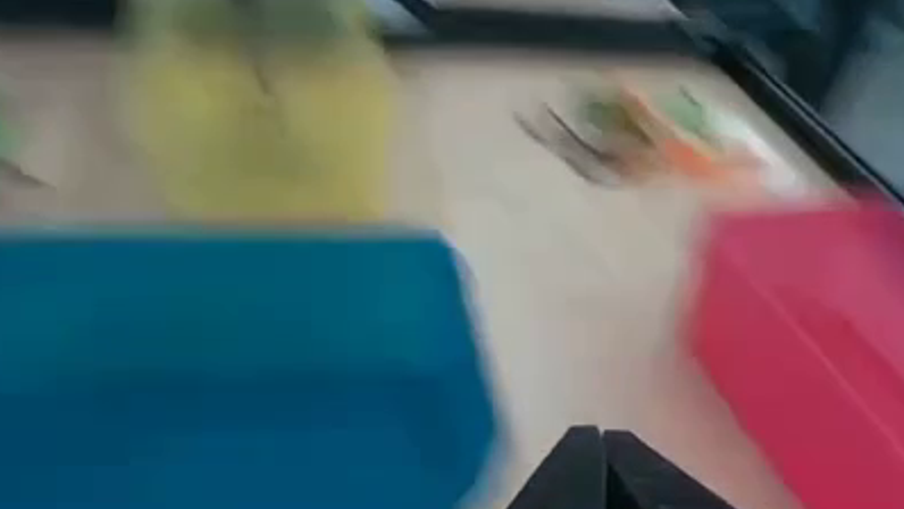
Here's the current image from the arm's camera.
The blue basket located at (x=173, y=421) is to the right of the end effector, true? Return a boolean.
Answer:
false
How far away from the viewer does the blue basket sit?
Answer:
29.5 centimeters
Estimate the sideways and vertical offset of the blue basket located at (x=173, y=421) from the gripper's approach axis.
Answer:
left by 15.5 centimeters and down by 8.1 centimeters
